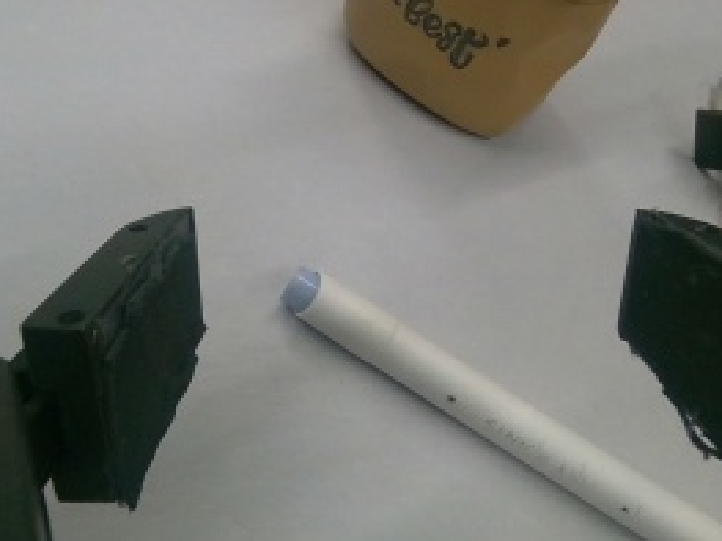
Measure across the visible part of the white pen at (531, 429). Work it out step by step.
True size ≈ 1.3 cm
Opposite edges: (515, 456), (543, 412)
Size in pixels = sqrt((543 - 515)^2 + (456 - 412)^2) = 52 px
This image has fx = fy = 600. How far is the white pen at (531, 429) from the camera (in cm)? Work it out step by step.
Depth = focal length * true size / size in pixels = 600 * 1.3 / 52 = 15.0 cm
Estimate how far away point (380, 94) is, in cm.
21.1
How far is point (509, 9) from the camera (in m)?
0.17
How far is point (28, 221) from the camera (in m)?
0.14
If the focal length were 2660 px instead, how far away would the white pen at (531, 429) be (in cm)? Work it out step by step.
Depth = focal length * true size / size in pixels = 2660 * 1.3 / 52 = 66.5 cm
